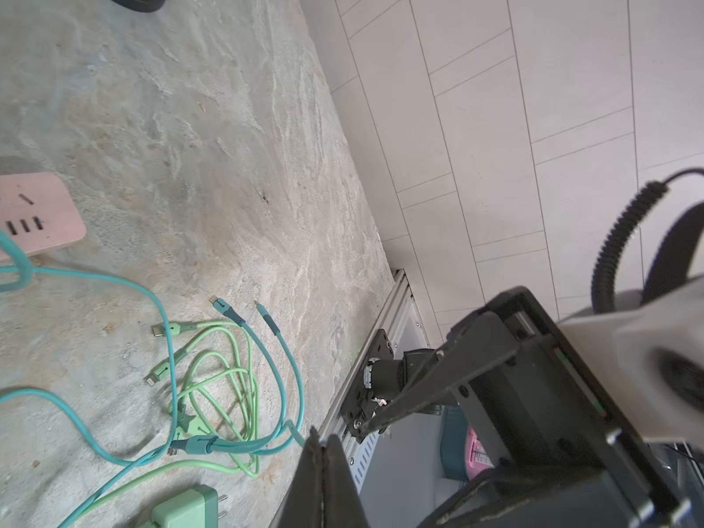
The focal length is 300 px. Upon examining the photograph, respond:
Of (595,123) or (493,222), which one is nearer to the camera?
(595,123)

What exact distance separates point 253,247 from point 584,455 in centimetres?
31.9

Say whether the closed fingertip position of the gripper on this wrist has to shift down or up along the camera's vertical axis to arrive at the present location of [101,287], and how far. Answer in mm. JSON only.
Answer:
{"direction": "up", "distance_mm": 38}

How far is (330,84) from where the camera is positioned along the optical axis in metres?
0.630

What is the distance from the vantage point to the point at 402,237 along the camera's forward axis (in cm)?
72.8

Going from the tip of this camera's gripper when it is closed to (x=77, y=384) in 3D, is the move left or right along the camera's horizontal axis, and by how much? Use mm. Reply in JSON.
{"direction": "left", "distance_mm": 182}

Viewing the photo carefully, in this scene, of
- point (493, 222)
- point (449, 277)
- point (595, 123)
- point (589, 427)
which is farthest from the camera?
point (449, 277)

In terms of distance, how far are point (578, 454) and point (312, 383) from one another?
0.316m

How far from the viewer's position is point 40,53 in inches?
7.89

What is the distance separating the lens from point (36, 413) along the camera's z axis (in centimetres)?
16.3

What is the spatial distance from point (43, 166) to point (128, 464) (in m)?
0.213

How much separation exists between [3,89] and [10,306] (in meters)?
0.137

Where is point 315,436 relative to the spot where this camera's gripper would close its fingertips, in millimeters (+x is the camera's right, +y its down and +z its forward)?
(-2, -2, 0)

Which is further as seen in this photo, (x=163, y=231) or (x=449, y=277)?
(x=449, y=277)

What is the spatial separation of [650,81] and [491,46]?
0.228m

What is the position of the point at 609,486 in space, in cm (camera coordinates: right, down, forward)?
(9.8, 8.0, 12.1)

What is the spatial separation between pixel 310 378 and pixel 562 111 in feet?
1.892

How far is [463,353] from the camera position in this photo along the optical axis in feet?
0.482

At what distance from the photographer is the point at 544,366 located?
14.2cm

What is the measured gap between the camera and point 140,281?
0.230m

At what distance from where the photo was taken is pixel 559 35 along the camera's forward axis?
0.503 meters

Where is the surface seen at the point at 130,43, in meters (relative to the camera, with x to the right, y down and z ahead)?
(-0.205, -0.190, 0.260)

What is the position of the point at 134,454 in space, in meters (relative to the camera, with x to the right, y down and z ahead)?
(-0.167, 0.137, 0.205)

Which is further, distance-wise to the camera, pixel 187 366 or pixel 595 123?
pixel 595 123

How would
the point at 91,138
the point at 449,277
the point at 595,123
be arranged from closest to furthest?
the point at 91,138, the point at 595,123, the point at 449,277

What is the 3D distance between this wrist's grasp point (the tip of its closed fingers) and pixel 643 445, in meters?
0.133

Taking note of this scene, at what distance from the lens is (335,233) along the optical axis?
1.675 feet
